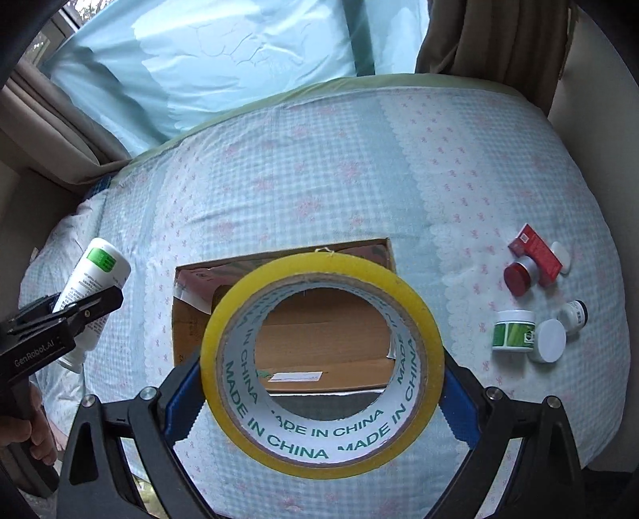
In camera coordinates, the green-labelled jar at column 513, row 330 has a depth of 0.249 metres.
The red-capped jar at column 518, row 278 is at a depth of 0.280 metres.
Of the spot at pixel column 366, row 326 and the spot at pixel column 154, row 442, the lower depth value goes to the spot at pixel column 154, row 442.
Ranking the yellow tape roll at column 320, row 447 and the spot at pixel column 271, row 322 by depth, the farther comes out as the spot at pixel column 271, row 322.
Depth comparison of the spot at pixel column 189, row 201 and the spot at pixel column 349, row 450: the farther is the spot at pixel column 189, row 201.
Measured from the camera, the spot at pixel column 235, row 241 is 0.439 metres away.
